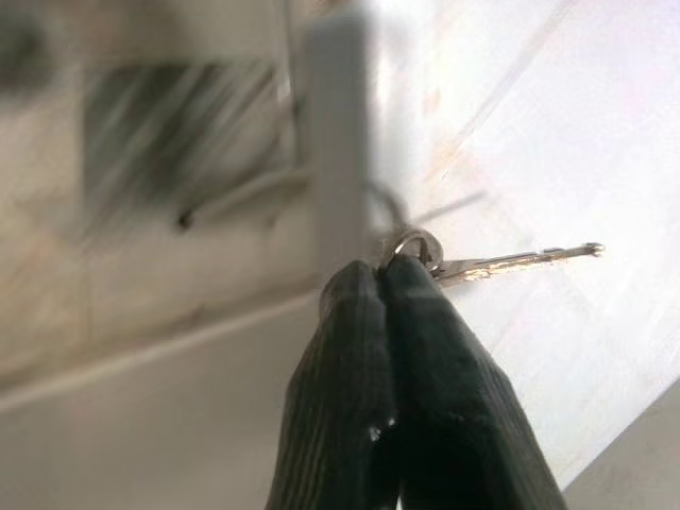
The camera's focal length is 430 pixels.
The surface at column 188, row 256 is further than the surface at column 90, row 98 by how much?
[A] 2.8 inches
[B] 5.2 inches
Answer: B
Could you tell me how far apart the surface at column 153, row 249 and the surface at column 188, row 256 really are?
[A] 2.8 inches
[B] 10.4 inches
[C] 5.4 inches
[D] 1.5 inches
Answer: A
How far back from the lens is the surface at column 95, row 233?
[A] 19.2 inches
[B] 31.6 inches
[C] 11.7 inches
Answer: B
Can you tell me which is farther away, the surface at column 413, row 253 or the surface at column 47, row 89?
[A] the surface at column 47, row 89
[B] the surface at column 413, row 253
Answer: A
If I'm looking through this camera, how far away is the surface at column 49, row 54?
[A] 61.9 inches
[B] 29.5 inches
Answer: B
